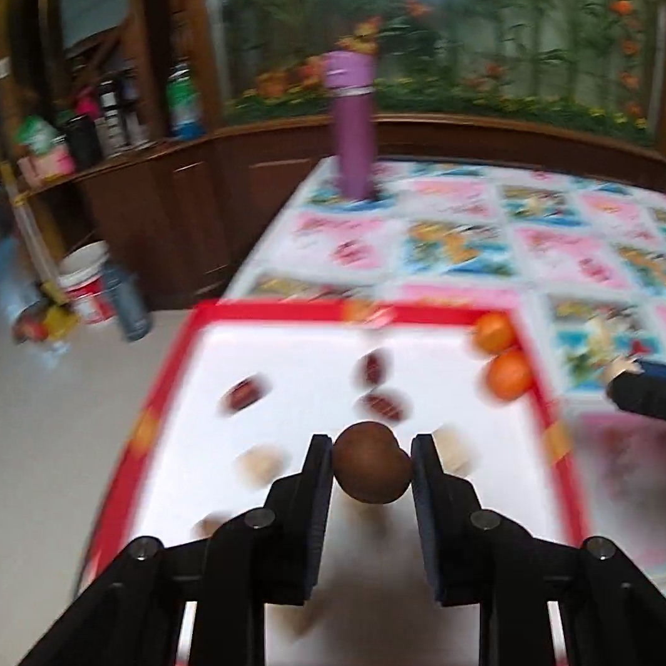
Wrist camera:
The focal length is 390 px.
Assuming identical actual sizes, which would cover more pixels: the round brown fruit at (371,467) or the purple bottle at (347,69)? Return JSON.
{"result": "the round brown fruit"}
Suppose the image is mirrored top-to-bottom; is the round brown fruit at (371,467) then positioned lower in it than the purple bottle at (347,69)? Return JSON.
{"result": "no"}
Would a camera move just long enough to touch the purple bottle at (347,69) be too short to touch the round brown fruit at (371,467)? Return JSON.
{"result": "no"}
